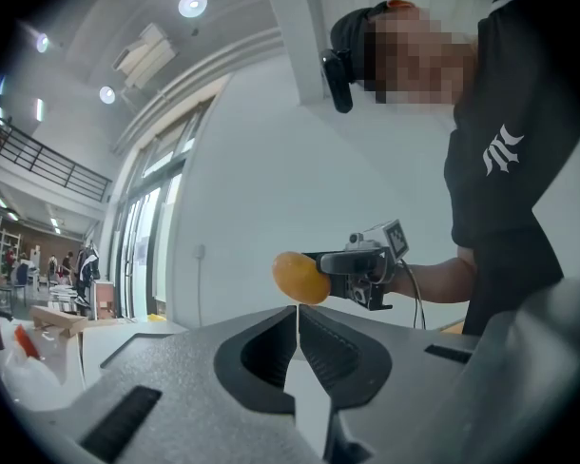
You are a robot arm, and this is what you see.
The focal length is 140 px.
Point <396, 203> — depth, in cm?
49.5 cm
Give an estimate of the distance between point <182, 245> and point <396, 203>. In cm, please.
111.9 cm
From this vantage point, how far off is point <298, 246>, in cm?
56.7 cm
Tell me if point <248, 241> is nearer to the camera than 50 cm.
no
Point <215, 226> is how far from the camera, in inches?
27.2 in
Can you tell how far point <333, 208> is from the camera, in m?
0.555 m
